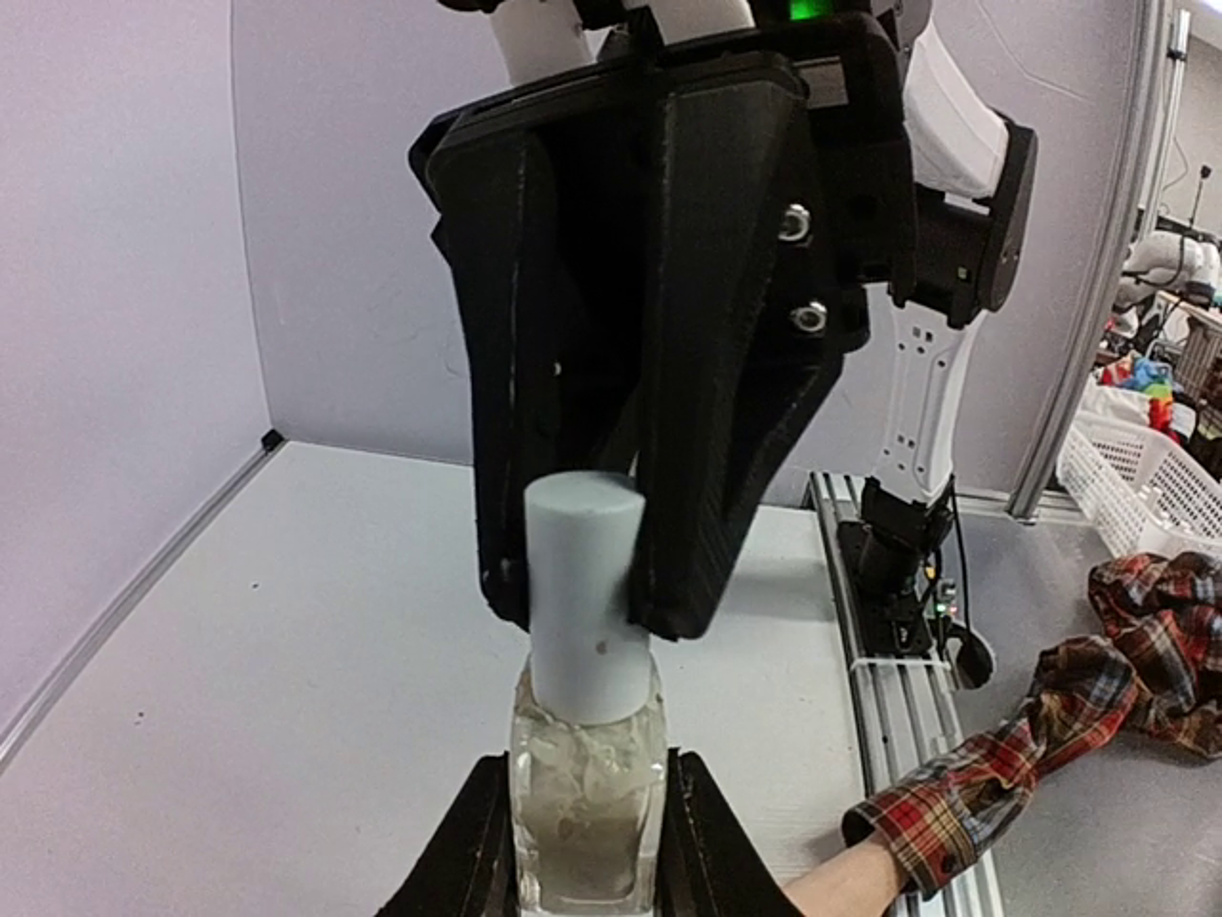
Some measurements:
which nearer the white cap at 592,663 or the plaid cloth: white cap
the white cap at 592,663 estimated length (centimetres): 3
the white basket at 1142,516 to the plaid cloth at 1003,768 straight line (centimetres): 45
